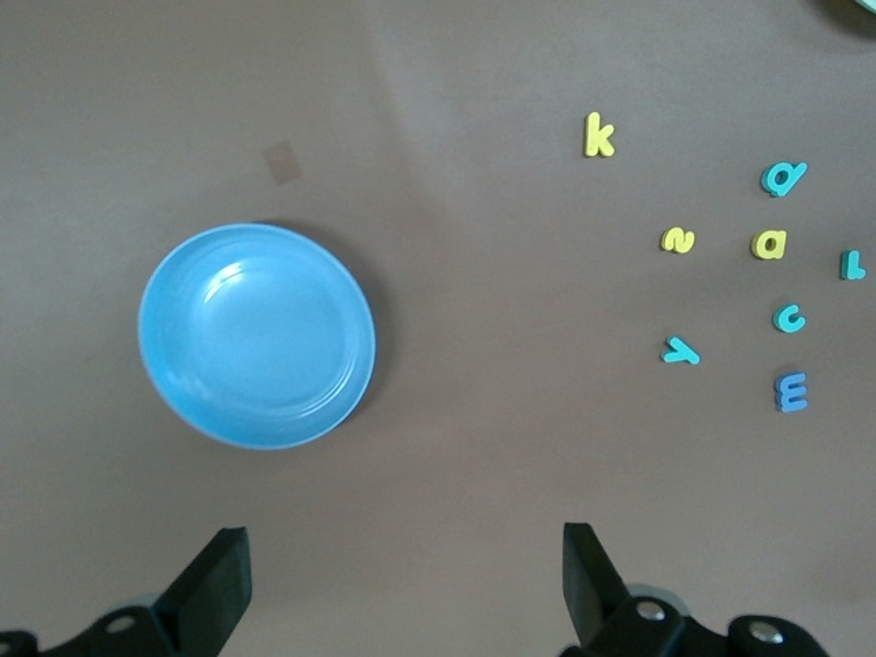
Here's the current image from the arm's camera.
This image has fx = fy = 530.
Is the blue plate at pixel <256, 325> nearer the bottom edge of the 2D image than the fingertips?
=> no
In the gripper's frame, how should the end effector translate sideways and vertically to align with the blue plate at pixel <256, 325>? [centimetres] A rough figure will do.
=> left by 15cm / up by 4cm
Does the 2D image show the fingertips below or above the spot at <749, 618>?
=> above
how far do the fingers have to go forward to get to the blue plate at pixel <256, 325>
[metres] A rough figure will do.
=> 0.30m
